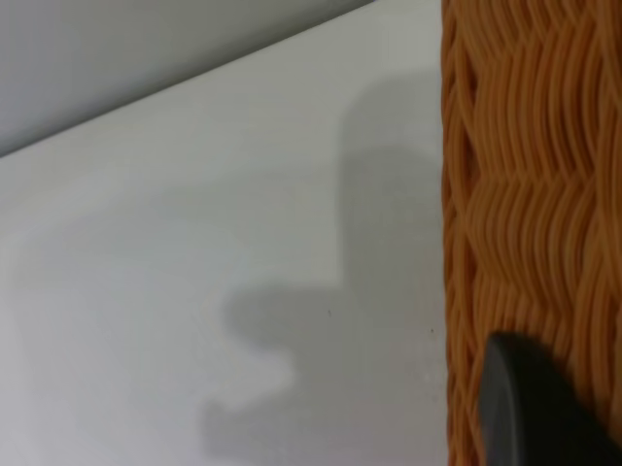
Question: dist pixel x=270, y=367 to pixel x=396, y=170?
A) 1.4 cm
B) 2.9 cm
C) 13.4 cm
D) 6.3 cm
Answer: C

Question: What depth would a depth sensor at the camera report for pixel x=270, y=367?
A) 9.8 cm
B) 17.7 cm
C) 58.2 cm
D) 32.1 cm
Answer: D

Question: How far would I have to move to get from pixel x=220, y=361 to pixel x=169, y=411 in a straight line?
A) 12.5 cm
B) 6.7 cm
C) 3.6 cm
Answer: C

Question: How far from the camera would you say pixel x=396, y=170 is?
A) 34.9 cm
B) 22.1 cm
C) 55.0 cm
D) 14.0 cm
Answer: A

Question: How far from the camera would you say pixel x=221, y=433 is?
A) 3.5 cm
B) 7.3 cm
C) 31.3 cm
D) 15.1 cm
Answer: C

